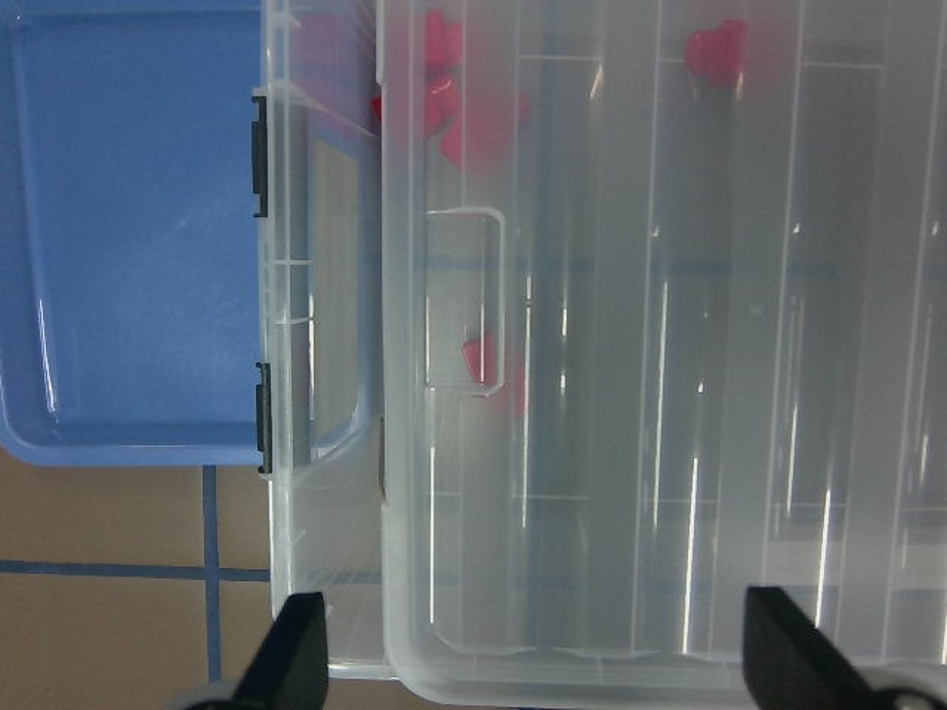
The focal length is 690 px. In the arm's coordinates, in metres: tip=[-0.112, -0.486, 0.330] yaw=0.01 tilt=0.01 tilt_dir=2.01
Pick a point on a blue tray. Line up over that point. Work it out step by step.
Blue tray: at (129, 314)
Spot straight below the gripper: (501, 392)
Gap right in the picture ≈ -0.259 m
Gap up in the picture ≈ 0.062 m
Picture right, in the arm's axes = (cos(yaw), sin(yaw)) = (cos(0.01), sin(0.01)) = (1.000, 0.010)
Picture up, in the arm's axes = (-sin(yaw), cos(yaw)) = (-0.010, 1.000)
Move = gap right * picture right + gap up * picture up = -0.259 * (1.000, 0.010) + 0.062 * (-0.010, 1.000) = (-0.260, 0.059) m
New position = tip + move = (-0.112, -0.486) + (-0.260, 0.059) = (-0.372, -0.427) m
Length of the move = sqrt((-0.260)^2 + 0.059^2) = 0.267 m
Lined up to begin with (within 0.02 m)? 0.267 >= 0.02, so no
